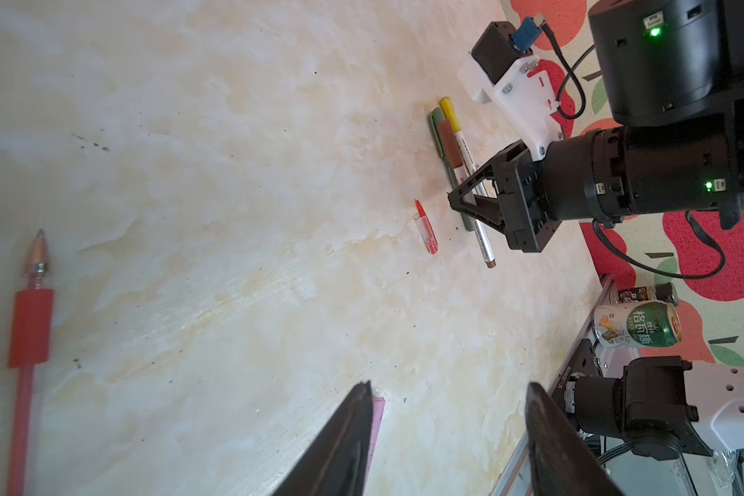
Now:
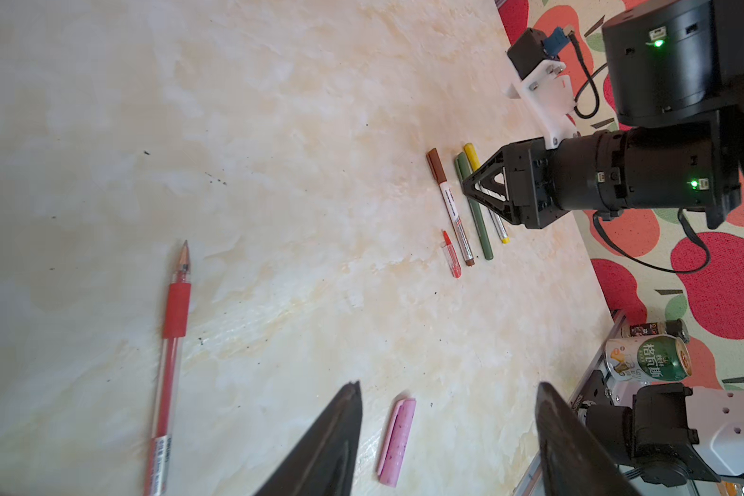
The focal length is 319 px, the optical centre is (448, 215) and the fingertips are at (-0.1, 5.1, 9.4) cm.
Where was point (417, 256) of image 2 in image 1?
[384, 231]
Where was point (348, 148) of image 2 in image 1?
[290, 102]
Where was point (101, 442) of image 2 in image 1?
out of view
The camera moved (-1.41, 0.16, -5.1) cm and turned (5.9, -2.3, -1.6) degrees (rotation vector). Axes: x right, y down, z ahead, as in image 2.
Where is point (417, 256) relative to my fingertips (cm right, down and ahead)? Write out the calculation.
Same point in image 1: (384, 231)
Lens distortion: small
With the camera's turn undone = (384, 231) rotated by (-5.9, 2.3, 1.6) degrees = (396, 262)
Disparity in x = 396 - 417 = -21 px
Pixels from centre = 396 - 448 = -52 px
Depth = (focal length * move right - pixels from centre * move ahead) / disparity = (319 * (-1.41) - (-52) * (-5.1)) / (-21) = (-449.79 - 265.2) / (-21) = -714.99 / (-21) = 34.0 cm
Right of the camera ≈ -3.3 cm
Down from the camera ≈ 4.1 cm
From the fingertips = (right, down, depth) - fingertips = (-3.3, 4.1, 34.0) - (-0.1, 5.1, 9.4) = (-3.2, -1.0, 24.6) cm
Between the fingers? no
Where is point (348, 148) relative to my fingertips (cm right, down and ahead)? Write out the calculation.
Same point in image 1: (290, 102)
Lens distortion: small
With the camera's turn undone = (290, 102) rotated by (-5.9, 2.3, 1.6) degrees = (313, 136)
Disparity in x = 313 - 348 = -35 px
Pixels from centre = 313 - 448 = -135 px
Depth = (focal length * move right - pixels from centre * move ahead) / disparity = (319 * (-1.41) - (-135) * (-5.1)) / (-35) = (-449.79 - 688.5) / (-35) = -1138.29 / (-35) = 32.5 cm
Right of the camera ≈ -10.2 cm
Down from the camera ≈ -6.3 cm
From the fingertips = (right, down, depth) - fingertips = (-10.2, -6.3, 32.5) - (-0.1, 5.1, 9.4) = (-10.1, -11.4, 23.1) cm
Between the fingers? no
